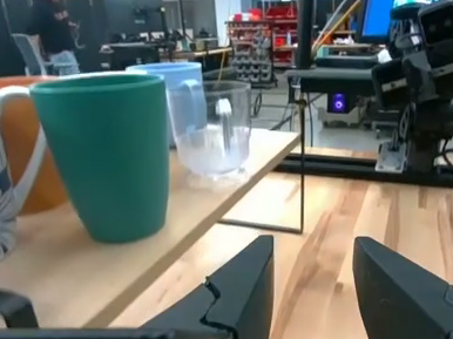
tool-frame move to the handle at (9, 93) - 6.9 inches to the left, 1.2 inches up and 5.4 inches forward
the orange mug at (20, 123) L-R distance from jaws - 7.2 inches to the left
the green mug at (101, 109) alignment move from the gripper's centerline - 4.3 inches to the left and 0.9 inches up
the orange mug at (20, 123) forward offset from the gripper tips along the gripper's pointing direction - 5.9 inches
